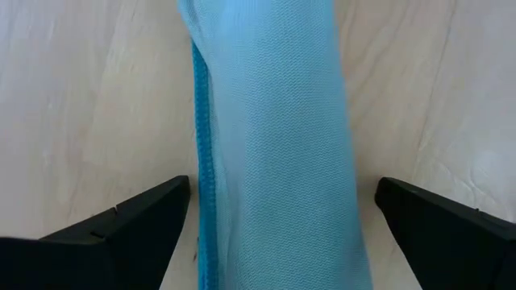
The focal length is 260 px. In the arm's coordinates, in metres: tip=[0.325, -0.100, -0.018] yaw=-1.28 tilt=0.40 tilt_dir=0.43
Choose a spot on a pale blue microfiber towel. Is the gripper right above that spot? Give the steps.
Pale blue microfiber towel: pixel (282, 242)
Spot straight below the gripper: (284, 192)
Gap right in the picture ≈ -0.001 m
Gap up in the picture ≈ -0.016 m
Picture right, in the arm's axes = (cos(yaw), sin(yaw)) = (cos(-1.28), sin(-1.28)) = (0.287, -0.958)
Picture up, in the arm's axes = (-sin(yaw), cos(yaw)) = (0.958, 0.287)
Move = gap right × picture right + gap up × picture up = -0.001 × (0.287, -0.958) + (-0.016) × (0.958, 0.287) = (-0.016, -0.004) m
Target = tip + move = (0.325, -0.100) + (-0.016, -0.004) = (0.309, -0.104) m
Length of the move = √((-0.016)² + (-0.004)²) = 0.016 m
Lined up (within 0.02 m)? 0.016 < 0.02, so yes
